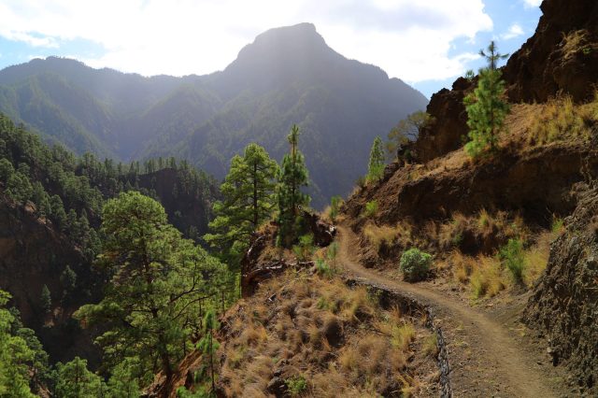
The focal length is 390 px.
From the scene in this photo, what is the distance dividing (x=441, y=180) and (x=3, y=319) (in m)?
17.2

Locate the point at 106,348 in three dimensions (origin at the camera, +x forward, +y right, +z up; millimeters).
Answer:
(17125, -8483, -6584)

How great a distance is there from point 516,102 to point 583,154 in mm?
7578

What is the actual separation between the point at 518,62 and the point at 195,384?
1791 centimetres

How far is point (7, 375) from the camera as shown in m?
15.0

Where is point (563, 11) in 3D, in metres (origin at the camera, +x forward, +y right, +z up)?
(14.57, 9.96, 7.04)

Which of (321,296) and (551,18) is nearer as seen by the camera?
(321,296)

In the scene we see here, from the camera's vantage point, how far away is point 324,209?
973 inches

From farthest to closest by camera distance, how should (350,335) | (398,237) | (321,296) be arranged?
(398,237) > (321,296) > (350,335)

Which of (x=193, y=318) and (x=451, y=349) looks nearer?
(x=451, y=349)

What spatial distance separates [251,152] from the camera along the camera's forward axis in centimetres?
2497

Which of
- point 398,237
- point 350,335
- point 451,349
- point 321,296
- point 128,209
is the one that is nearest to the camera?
point 451,349

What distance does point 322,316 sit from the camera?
9.83 meters

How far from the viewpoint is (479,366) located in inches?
225

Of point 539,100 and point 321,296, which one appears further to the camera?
point 539,100

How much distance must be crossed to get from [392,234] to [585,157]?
256 inches

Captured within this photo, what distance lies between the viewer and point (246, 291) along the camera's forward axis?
15969mm

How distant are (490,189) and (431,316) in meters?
5.90

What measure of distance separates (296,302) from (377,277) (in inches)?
107

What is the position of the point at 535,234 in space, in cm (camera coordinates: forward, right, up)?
(984, 601, -89)

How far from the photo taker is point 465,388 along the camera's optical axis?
5.29 meters

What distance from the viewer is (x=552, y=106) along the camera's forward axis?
1198 cm

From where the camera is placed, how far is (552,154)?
34.1 feet
